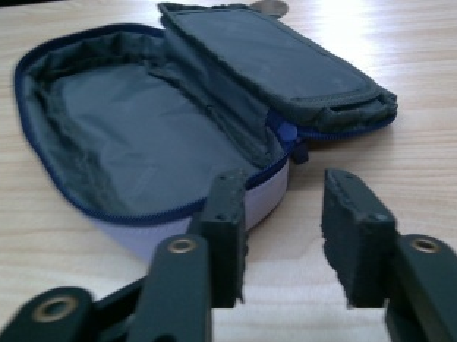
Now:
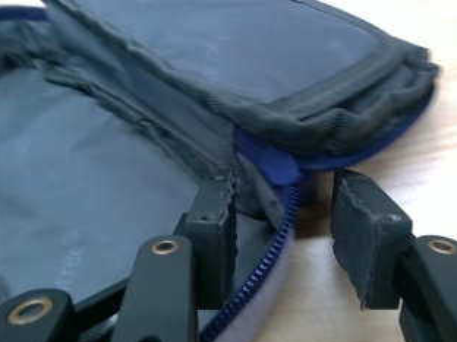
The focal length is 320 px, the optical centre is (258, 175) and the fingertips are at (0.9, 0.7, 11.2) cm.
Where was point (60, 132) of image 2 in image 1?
[153, 104]
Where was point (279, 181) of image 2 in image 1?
[286, 139]
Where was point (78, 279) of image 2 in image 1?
[150, 182]
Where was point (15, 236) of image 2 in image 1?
[117, 152]
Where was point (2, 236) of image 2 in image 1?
[109, 150]
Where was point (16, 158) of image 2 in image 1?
[122, 113]
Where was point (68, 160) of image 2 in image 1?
[155, 120]
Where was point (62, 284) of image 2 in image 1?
[141, 183]
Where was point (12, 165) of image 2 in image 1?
[118, 116]
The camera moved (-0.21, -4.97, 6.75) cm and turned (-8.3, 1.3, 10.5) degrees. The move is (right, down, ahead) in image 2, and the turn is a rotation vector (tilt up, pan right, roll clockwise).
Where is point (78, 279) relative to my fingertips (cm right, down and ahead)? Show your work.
Same point in image 1: (150, 182)
Lens distortion: small
Corrected for the turn = (150, 182) rotated by (8.3, -1.3, -10.5) degrees = (140, 156)
Parallax in y = 156 - 279 = -123 px
Pixels from centre = 156 - 175 = -19 px
Depth = (focal length * move down - pixels from centre * move ahead) / parallax = (320 * (-4.97) - (-19) * 6.75) / (-123) = (-1590.4 - (-128.25)) / (-123) = -1462.15 / (-123) = 11.9 cm
Right of the camera ≈ -6.8 cm
Down from the camera ≈ 4.0 cm
From the fingertips = (right, down, depth) - fingertips = (-6.8, 4.0, 11.9) - (0.9, 0.7, 11.2) = (-7.7, 3.3, 0.7) cm
Is that point where the fingertips would close? no
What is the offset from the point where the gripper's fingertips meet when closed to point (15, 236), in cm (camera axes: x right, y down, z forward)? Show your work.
Same point in image 1: (117, 152)
Lens distortion: small
Corrected for the turn = (117, 152) rotated by (8.3, -1.3, -10.5) degrees = (100, 132)
Parallax in y = 132 - 236 = -104 px
Pixels from centre = 132 - 175 = -43 px
Depth = (focal length * move down - pixels from centre * move ahead) / parallax = (320 * (-4.97) - (-43) * 6.75) / (-104) = (-1590.4 - (-290.25)) / (-104) = -1300.15 / (-104) = 12.5 cm
Right of the camera = (x - centre x) * depth / focal length = (15 - 258) * 12.5 / 320 = -9.5 cm
Down from the camera = (y - centre y) * depth / focal length = (236 - 175) * 12.5 / 320 = 2.4 cm
From the fingertips = (right, down, depth) - fingertips = (-9.5, 2.4, 12.5) - (0.9, 0.7, 11.2) = (-10.4, 1.7, 1.3) cm
Is that point where the fingertips would close? no
